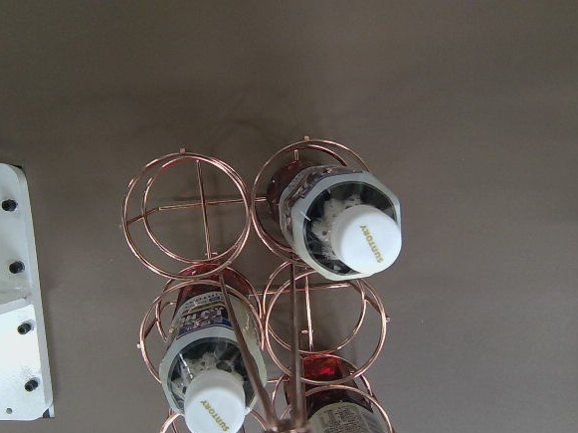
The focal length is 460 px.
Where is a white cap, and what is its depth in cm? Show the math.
Location: (366, 241)
Opposite edges: (335, 219), (395, 259)
Size in pixels = √((395 − 335)² + (259 − 219)²) = 72 px
Real size ≈ 3.6 cm
Distance = focal length × real size ÷ size in pixels = 460 × 3.6 ÷ 72 = 23.0 cm
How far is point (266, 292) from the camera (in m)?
0.44
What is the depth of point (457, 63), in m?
0.40
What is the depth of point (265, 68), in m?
0.41
